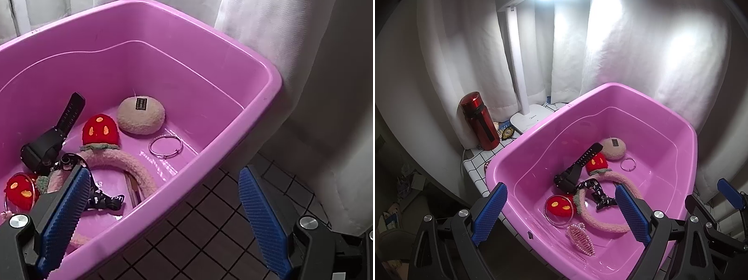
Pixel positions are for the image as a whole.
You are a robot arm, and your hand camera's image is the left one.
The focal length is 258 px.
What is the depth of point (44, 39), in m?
0.281
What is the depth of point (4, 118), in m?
0.289
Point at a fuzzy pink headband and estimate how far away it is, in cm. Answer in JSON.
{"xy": [130, 164], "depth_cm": 33.8}
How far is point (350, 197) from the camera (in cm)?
25.7
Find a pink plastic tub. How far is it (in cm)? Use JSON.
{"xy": [263, 76], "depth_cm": 25.3}
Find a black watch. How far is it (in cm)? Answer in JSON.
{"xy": [51, 143], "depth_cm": 31.6}
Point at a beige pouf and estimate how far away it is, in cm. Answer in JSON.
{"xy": [141, 115], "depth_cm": 39.1}
